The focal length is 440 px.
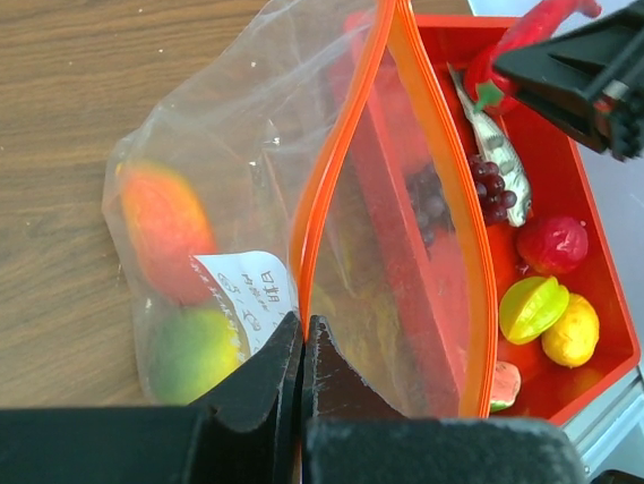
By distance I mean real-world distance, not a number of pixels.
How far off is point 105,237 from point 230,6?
25.4 centimetres

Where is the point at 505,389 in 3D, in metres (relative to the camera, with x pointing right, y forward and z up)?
(0.196, 0.461, -0.157)

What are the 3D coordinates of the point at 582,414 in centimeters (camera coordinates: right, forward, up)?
(33.9, 55.8, -22.4)

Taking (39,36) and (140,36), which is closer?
(39,36)

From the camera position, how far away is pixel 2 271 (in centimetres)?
31.2

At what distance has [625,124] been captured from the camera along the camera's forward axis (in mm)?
256

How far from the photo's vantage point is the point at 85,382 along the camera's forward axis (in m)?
0.322

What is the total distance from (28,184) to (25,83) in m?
0.079

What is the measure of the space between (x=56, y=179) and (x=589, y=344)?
1.855 ft

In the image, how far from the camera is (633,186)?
1.814 ft

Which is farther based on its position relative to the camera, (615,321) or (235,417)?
(615,321)

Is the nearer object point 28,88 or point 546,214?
point 28,88

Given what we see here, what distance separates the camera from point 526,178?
20.77 inches

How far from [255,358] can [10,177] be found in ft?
1.041

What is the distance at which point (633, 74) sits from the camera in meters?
0.239

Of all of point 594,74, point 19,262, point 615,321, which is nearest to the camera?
point 594,74

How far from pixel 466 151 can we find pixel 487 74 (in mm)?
90

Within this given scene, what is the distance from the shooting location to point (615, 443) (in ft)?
1.884

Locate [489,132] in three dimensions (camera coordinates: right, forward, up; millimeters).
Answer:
(200, 522, 131)

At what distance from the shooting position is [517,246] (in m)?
0.537

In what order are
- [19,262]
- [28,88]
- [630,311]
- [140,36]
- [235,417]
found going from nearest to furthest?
[235,417] → [19,262] → [28,88] → [140,36] → [630,311]

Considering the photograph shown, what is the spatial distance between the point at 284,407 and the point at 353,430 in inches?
1.94

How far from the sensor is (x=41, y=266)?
0.323 m
